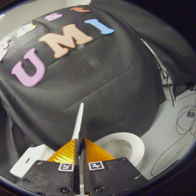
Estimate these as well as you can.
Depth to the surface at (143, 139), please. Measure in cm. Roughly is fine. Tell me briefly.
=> Maybe 59 centimeters.
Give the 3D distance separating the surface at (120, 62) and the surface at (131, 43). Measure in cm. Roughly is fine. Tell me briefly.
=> The distance is about 26 centimeters.
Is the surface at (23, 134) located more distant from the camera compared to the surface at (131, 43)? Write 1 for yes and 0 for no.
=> 0
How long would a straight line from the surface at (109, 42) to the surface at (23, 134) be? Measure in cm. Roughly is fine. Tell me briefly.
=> I get 109 centimeters.
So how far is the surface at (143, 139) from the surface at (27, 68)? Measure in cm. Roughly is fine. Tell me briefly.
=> About 116 centimeters apart.
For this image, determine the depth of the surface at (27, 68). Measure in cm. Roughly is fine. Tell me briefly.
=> 49 centimeters.
